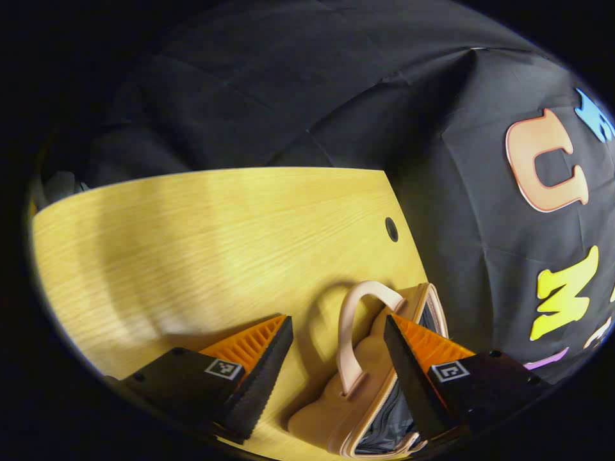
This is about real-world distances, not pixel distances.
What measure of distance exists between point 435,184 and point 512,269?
1.070 feet

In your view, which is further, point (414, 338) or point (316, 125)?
point (316, 125)

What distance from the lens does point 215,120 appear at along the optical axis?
0.363 meters

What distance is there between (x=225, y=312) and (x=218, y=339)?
19 mm

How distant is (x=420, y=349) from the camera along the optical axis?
7.5 centimetres

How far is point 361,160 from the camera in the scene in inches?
18.95

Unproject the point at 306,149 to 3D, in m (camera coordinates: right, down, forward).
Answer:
(-0.010, -0.250, 0.514)

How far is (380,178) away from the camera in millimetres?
398

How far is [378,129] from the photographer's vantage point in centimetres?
41.7

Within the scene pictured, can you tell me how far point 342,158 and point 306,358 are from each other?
511 millimetres

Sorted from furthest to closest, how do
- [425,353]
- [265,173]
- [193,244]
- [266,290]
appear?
[265,173] > [266,290] > [193,244] > [425,353]

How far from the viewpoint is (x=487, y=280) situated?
0.348 m

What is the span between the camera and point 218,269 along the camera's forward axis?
0.109m

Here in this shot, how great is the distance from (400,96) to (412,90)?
36 millimetres

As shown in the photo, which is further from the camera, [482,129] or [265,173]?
[482,129]

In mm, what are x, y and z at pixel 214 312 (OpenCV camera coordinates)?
(-55, 51, 97)

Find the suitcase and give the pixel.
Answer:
(356, 390)

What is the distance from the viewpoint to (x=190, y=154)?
0.416 meters
